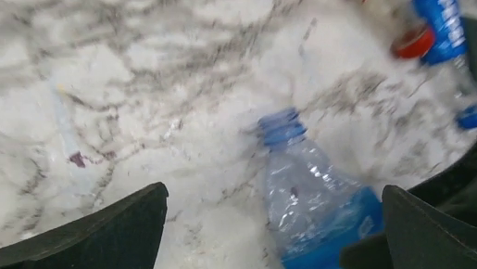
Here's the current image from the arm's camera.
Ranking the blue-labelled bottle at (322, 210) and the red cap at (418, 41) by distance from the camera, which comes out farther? the red cap
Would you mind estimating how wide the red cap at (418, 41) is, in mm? approximately 29 mm
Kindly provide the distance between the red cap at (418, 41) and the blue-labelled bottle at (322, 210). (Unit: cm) approximately 21.1 cm
